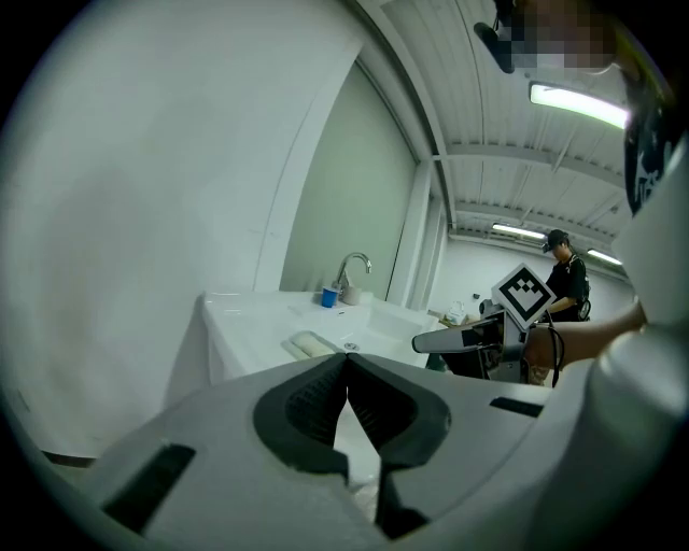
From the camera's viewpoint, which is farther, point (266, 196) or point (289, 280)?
point (289, 280)

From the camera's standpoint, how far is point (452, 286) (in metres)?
4.024

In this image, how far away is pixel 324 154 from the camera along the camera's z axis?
744mm

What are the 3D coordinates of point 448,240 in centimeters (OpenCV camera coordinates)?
(296.1, -99.0, 417.8)

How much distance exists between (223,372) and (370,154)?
1490mm

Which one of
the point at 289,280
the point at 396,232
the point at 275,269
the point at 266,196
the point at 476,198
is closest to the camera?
the point at 266,196

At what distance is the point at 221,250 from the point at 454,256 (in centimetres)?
504.6

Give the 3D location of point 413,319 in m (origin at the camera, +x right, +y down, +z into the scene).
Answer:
(0.384, 0.249, 0.855)

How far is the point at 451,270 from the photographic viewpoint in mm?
4073

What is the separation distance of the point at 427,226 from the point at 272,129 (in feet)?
9.919

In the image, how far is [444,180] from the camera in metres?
2.433

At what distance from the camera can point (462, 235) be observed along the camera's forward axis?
12.995 ft

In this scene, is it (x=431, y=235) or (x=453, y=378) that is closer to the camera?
(x=453, y=378)

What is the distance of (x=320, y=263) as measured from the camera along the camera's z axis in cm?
91.0

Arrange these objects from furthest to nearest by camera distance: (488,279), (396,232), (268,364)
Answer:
(488,279) → (396,232) → (268,364)

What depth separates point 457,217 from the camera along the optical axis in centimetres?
363.6

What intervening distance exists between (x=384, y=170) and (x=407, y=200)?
2.322 feet

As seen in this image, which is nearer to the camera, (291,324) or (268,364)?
(268,364)

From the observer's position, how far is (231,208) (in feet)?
1.241

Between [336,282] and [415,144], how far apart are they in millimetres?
2141

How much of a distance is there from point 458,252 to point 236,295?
5.081m

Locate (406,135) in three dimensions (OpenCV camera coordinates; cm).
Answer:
(71.8, -165.3, 149.9)

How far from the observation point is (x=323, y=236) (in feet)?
2.900
